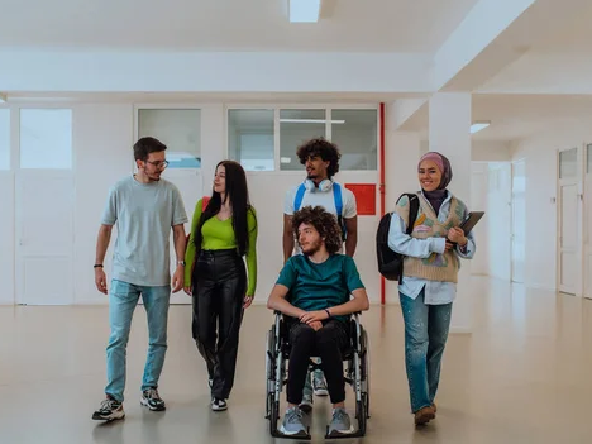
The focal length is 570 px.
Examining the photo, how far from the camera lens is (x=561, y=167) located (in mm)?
9906

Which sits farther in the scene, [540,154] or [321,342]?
[540,154]

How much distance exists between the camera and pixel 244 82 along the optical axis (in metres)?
5.49

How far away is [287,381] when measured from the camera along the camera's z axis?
2707 mm

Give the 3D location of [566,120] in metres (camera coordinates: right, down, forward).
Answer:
(4.48, -1.68, 9.52)

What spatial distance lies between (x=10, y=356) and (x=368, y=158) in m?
5.35

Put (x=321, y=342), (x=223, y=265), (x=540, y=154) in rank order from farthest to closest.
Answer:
(x=540, y=154), (x=223, y=265), (x=321, y=342)

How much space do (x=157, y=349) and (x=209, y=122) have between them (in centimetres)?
540

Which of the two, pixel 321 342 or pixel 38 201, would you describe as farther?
pixel 38 201

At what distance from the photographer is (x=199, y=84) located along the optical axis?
18.0ft

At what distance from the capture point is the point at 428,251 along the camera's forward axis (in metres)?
2.90

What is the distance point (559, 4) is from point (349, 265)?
2.03m

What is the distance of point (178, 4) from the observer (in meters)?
4.30

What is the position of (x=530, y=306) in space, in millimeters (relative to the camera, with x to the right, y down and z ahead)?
(3265, 1180, 7949)

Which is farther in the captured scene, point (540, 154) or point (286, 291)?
point (540, 154)

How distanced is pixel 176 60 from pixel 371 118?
3.66 meters

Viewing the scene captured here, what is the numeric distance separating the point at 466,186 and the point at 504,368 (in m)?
1.86

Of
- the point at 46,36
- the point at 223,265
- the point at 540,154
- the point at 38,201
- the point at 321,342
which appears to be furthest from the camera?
the point at 540,154

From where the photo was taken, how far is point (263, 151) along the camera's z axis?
8.35 metres

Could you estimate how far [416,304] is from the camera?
2.97 metres

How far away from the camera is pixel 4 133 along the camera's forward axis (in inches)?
329

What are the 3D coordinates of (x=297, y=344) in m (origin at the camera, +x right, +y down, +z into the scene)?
(0.01, 0.57, 2.67)

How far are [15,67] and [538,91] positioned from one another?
5.01 m
